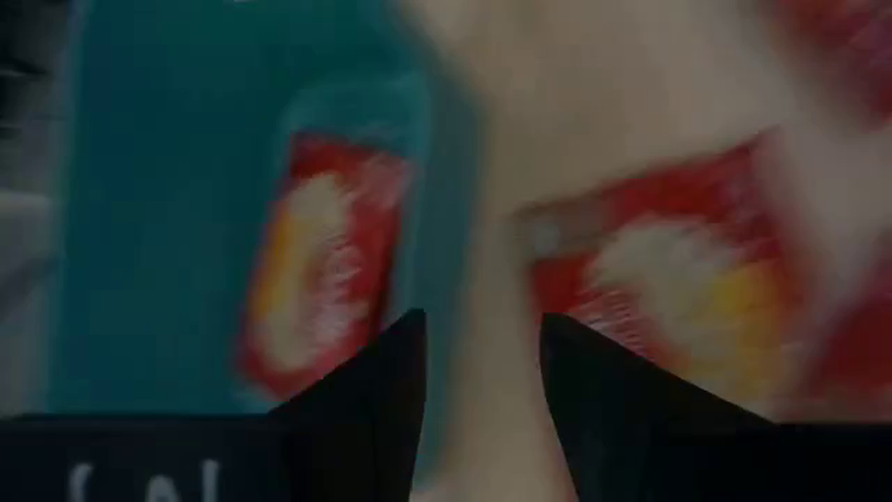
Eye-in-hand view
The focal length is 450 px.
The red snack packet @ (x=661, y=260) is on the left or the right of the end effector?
To reach the red snack packet @ (x=661, y=260), the hand has to go right.
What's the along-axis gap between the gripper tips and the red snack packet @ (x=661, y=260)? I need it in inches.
Along the gripper's pointing direction, the red snack packet @ (x=661, y=260) lies ahead of the fingertips by 3.0 in.
